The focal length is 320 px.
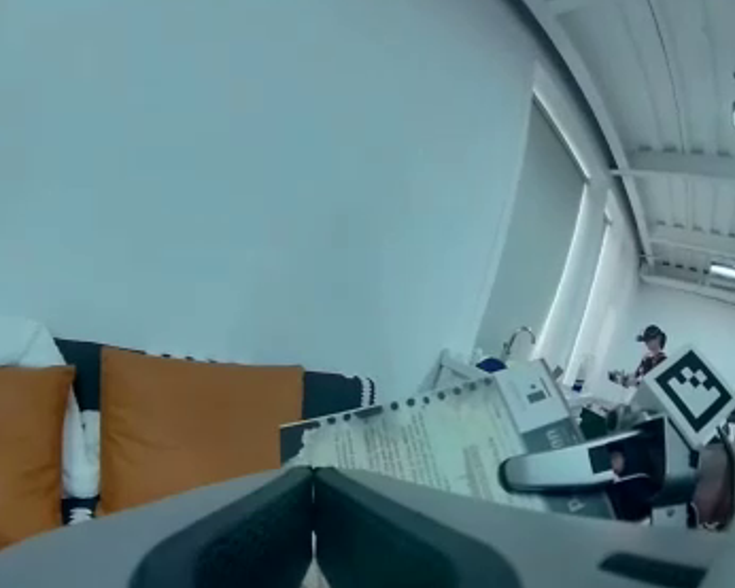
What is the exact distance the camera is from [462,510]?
74 millimetres

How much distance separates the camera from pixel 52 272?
0.535m

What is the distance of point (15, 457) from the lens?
30.5 cm

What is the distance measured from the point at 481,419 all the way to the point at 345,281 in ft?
2.811

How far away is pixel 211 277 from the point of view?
799 millimetres

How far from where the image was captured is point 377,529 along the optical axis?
7.3 cm

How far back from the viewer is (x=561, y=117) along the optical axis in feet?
6.967

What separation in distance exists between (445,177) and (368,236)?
462 mm

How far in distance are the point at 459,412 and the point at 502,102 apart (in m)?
1.729

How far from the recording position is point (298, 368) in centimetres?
89.9

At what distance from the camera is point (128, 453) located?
49.8 centimetres

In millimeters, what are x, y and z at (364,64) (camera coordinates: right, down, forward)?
(17, -782, 986)

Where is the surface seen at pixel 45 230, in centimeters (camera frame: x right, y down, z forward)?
(-73.5, -16.7, 51.5)

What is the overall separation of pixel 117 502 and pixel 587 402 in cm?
227.6

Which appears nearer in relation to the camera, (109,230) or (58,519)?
(58,519)

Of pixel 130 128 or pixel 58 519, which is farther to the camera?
pixel 130 128

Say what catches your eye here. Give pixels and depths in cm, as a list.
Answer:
- book [436, 440]: 24.8 cm
